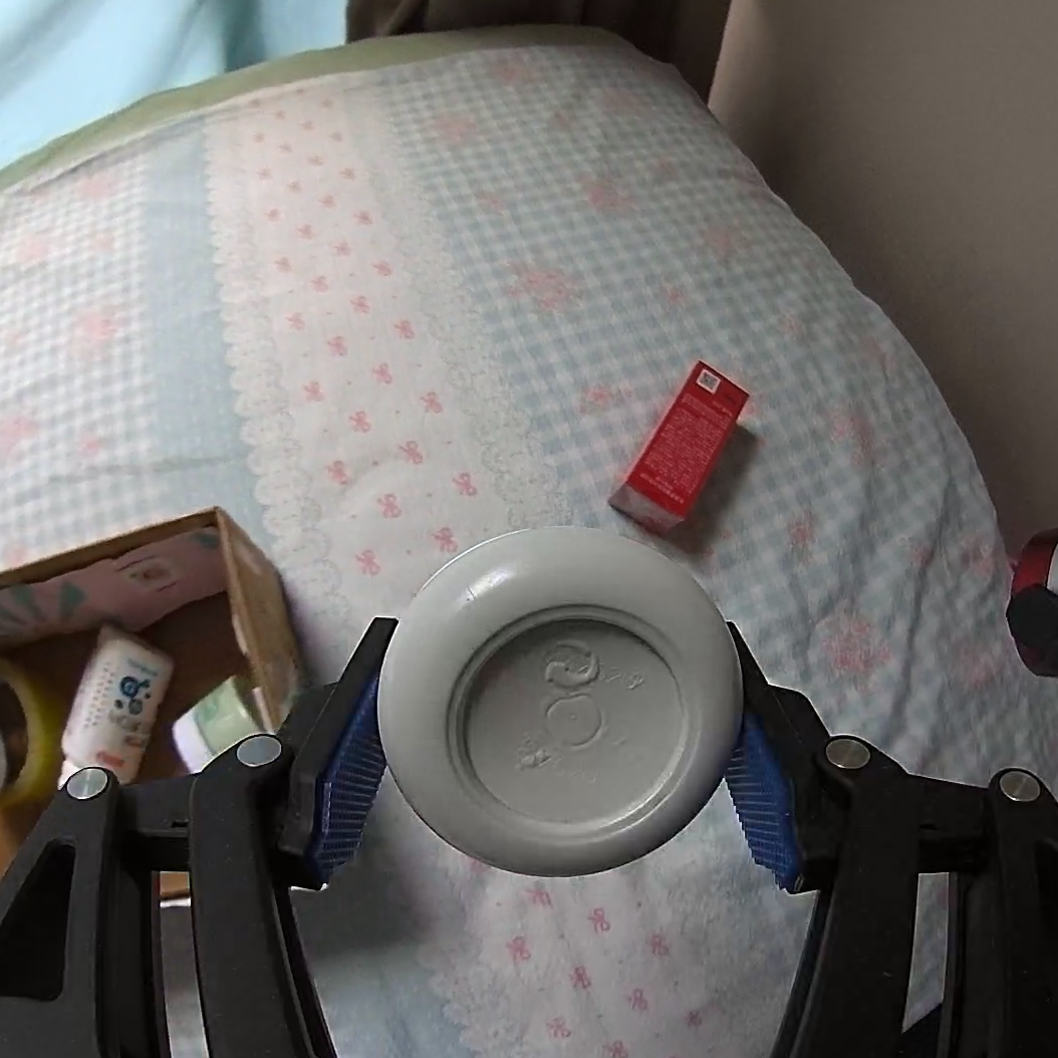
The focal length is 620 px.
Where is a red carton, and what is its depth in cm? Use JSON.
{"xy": [682, 446], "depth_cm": 36.0}
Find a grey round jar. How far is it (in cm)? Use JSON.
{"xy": [561, 702], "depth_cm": 7.9}
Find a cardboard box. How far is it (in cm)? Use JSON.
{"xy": [255, 596], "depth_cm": 25.9}
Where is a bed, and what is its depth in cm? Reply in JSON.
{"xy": [456, 345], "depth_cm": 41.0}
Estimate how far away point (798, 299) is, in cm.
46.8
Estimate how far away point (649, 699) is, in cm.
8.1
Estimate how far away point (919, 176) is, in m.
0.517
